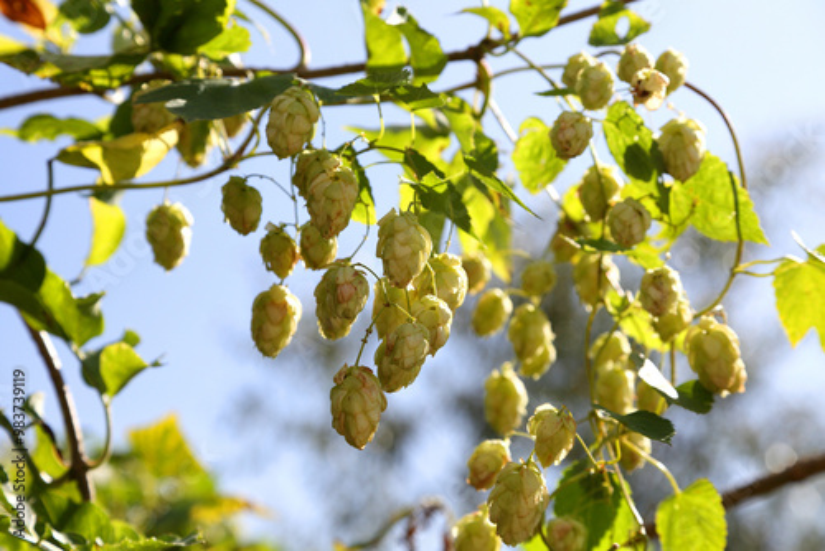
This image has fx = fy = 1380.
Figure out the length of the yellow-green hop cone at 357,405. Tell me briefly.
=> Looks like 3 cm.
What's the grasp width for the yellow-green hop cone at 357,405? Tell me briefly.
=> I'd estimate 2 cm.
The yellow-green hop cone at 357,405 or the green leaf at 715,203, farther from camera? Tell me briefly.
=> It's the green leaf.
